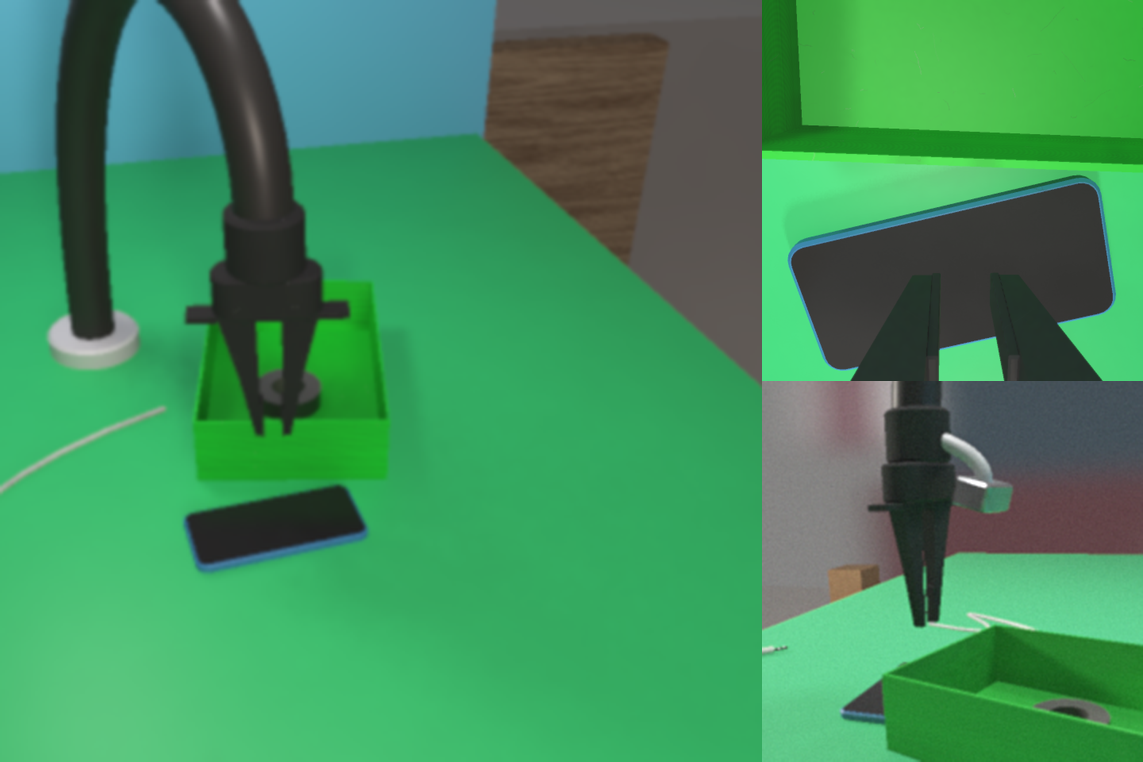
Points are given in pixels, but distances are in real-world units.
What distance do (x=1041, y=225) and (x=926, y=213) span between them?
0.050 m

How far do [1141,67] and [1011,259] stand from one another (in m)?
0.097

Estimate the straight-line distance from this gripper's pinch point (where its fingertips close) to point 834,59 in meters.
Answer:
0.107

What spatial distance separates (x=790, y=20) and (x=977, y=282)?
0.431ft

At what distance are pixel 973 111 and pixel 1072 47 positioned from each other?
1.84 inches

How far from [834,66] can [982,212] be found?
0.086 meters

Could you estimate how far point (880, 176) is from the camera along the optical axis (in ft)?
0.606

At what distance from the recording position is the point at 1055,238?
18.6cm

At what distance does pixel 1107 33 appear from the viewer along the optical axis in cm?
16.9

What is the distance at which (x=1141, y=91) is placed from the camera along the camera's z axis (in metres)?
0.175

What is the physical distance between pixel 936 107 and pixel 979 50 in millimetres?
28

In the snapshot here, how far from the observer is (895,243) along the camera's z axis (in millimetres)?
184

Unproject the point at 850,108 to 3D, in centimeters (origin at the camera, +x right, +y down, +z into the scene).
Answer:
(-4.2, -3.3, 17.4)

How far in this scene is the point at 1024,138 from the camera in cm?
16.4

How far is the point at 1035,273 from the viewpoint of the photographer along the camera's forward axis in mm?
190

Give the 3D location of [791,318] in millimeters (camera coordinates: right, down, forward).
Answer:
(-77, 62, 202)

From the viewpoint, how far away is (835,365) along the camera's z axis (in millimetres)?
200

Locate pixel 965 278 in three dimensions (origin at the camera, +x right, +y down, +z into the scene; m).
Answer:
(0.006, 0.040, 0.190)

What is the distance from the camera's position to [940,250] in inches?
7.31
